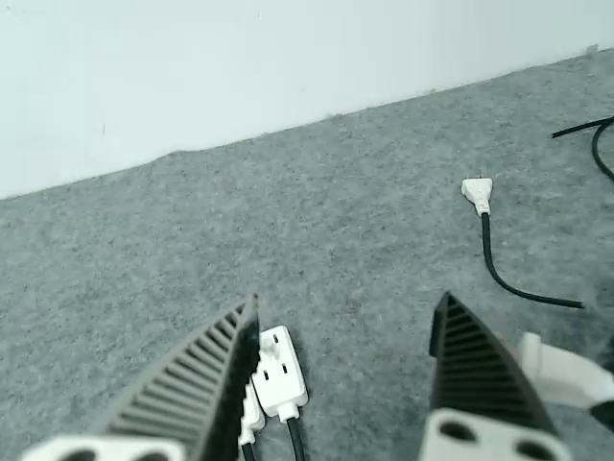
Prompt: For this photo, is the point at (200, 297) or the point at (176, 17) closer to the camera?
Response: The point at (200, 297).

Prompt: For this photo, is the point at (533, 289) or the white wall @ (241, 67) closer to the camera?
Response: The point at (533, 289).

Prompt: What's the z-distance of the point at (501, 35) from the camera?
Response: ~47.7 cm.

